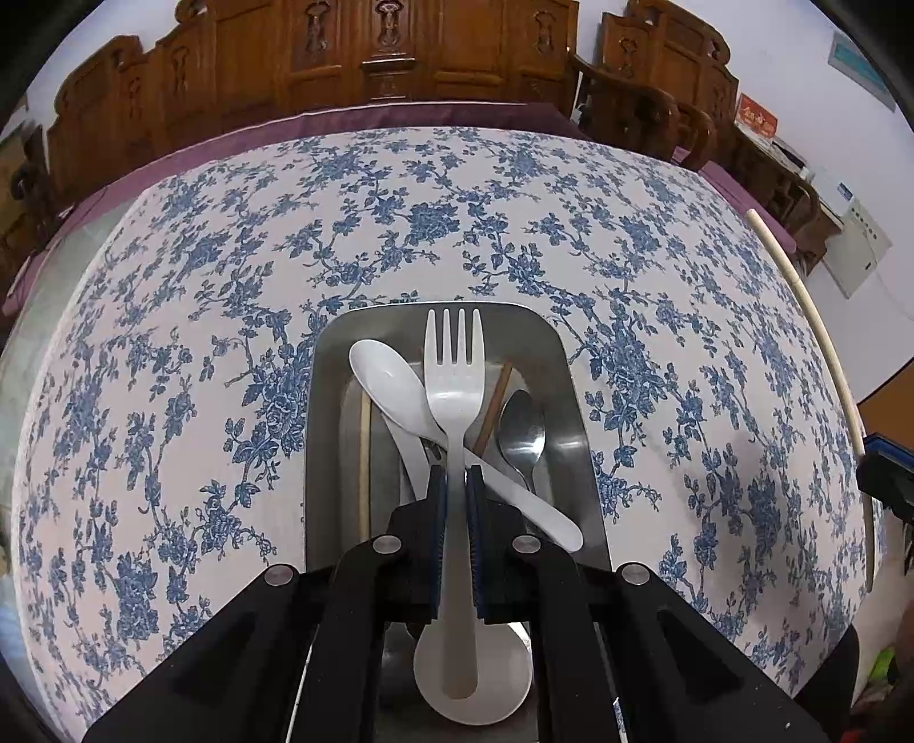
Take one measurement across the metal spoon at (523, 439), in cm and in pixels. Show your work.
Physical span ≈ 2.9 cm
Edge pixels: (495, 433), (544, 444)
Span in the image = √((544 − 495)² + (444 − 433)²) = 50 px
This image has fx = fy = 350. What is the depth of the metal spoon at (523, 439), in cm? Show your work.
Distance from the camera = focal length × physical span ÷ span in the image = 350 × 2.9 ÷ 50 = 20.3 cm
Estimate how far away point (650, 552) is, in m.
0.173
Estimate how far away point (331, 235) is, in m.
0.278
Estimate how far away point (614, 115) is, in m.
0.632
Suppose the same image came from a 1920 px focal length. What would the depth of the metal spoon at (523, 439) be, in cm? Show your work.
Distance from the camera = focal length × physical span ÷ span in the image = 1920 × 2.9 ÷ 50 = 111.4 cm
